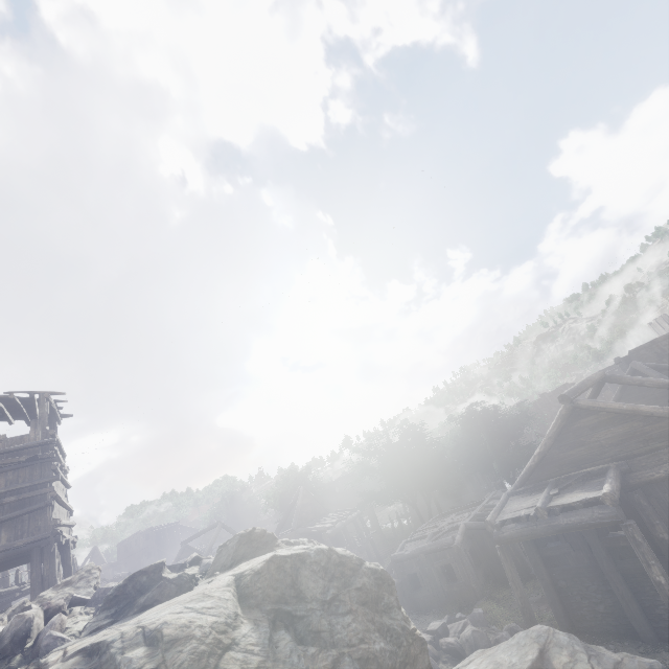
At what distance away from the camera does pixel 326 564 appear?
617 cm

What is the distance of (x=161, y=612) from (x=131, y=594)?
5.66 feet

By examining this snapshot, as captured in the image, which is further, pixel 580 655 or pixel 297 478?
pixel 297 478

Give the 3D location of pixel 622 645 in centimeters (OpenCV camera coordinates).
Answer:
(961, 1038, 1116)

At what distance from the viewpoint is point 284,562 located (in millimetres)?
5895

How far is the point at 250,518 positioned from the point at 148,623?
68923mm

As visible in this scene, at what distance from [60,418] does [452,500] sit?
4044 centimetres

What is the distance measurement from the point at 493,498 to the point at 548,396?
51.3 m

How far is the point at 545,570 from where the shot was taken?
1349cm

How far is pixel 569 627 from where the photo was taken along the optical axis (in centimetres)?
1265

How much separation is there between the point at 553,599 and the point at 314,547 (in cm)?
1282

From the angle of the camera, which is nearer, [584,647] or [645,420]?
[584,647]

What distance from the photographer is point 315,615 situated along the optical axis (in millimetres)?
5438

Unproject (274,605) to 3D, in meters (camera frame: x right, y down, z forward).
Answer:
(-0.97, 4.36, 5.38)

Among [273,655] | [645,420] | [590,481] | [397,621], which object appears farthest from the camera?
[590,481]

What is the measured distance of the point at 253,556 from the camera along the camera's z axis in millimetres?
6988

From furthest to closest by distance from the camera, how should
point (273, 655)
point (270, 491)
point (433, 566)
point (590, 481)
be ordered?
point (270, 491)
point (433, 566)
point (590, 481)
point (273, 655)

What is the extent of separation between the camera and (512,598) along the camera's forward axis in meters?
16.8

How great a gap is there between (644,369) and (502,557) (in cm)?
1682

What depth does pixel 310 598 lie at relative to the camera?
5.64 meters

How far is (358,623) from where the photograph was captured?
17.7 ft

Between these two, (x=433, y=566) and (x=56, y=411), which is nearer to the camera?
(x=56, y=411)

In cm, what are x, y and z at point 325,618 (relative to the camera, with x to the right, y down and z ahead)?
(-14, 456, 538)
